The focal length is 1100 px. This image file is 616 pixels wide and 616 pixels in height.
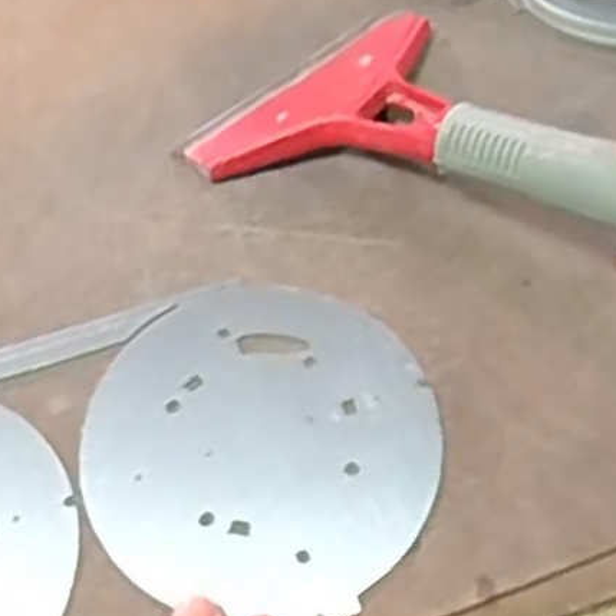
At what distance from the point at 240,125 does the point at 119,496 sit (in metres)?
0.130

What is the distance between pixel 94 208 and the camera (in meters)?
0.351

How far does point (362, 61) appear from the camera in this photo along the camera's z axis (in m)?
0.371

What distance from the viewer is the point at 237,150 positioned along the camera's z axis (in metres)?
0.352

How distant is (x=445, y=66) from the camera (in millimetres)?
384

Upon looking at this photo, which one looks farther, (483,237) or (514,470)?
(483,237)

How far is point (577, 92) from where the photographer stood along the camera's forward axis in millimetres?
377

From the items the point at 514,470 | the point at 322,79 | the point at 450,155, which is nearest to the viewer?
the point at 514,470

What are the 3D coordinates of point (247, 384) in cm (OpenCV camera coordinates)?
(-1.7, 2.1, 31.5)

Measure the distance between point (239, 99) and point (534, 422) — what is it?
15.1 cm

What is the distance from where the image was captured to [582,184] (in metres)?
0.302

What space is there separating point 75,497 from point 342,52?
17.6cm

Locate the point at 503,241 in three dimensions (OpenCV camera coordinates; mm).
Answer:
(61, -21, 339)

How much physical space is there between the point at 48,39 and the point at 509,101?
168mm

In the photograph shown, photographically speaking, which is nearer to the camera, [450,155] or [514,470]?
[514,470]

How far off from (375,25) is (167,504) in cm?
19.0

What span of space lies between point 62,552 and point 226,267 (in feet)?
0.309

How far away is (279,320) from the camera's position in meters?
0.326

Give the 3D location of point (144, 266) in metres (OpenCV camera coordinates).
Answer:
(-0.050, -0.013, 0.338)

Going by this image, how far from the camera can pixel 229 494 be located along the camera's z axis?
0.975 feet

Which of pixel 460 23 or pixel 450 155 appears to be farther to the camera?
pixel 460 23

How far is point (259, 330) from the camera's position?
1.062 feet

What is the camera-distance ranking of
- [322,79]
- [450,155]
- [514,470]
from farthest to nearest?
1. [322,79]
2. [450,155]
3. [514,470]
